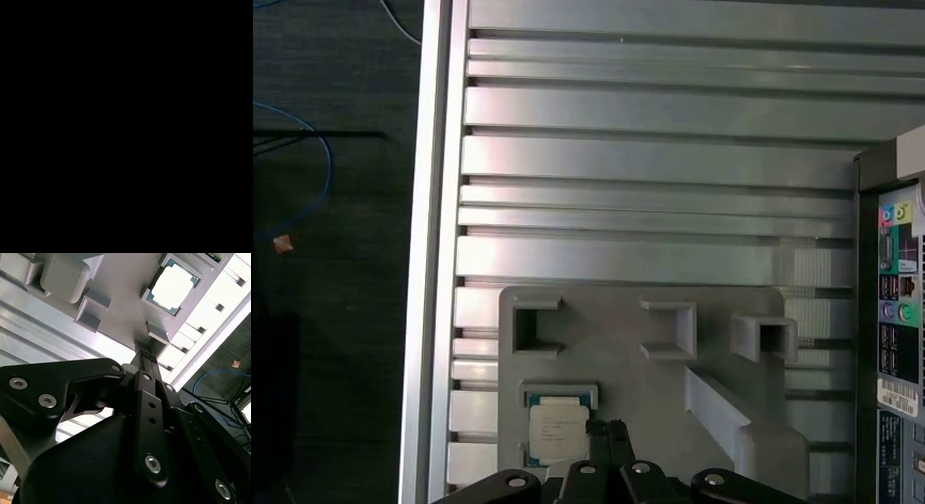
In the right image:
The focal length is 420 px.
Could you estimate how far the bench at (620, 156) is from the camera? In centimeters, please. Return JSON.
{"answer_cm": 33.3}
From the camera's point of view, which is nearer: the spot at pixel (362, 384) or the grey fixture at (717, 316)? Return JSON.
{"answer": "grey fixture at (717, 316)"}
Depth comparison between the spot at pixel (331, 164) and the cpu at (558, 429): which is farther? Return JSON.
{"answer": "spot at pixel (331, 164)"}
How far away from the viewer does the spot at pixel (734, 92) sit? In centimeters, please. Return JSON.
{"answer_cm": 33.6}
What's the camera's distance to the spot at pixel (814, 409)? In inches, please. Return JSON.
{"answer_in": 12.7}
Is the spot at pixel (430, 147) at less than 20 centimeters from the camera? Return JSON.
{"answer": false}
